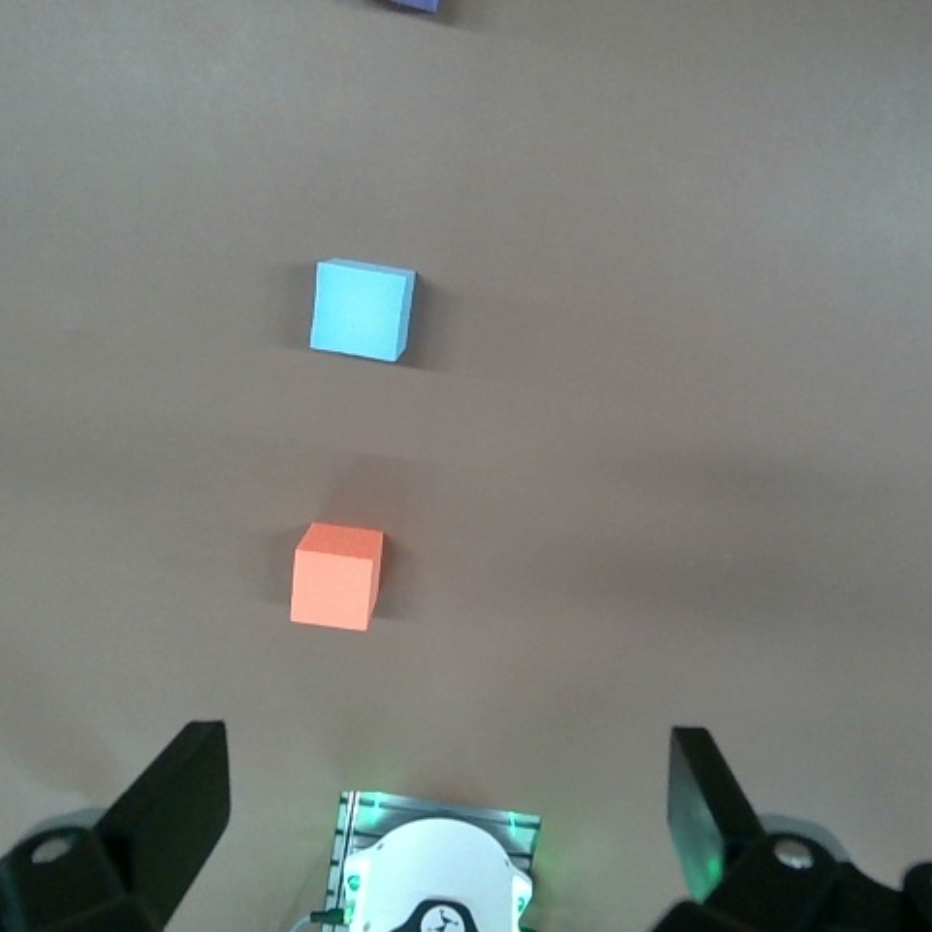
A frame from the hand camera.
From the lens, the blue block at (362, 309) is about 0.515 m away.
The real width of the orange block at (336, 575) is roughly 0.067 m.
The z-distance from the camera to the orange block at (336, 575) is 0.579 m.
